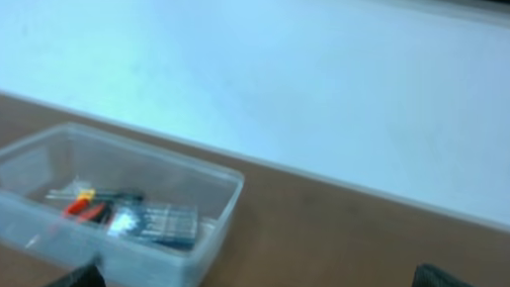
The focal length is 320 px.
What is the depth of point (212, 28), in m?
0.60
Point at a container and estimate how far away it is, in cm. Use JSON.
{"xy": [4, 183], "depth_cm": 42.5}
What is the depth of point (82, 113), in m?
0.78
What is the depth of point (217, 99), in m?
0.66
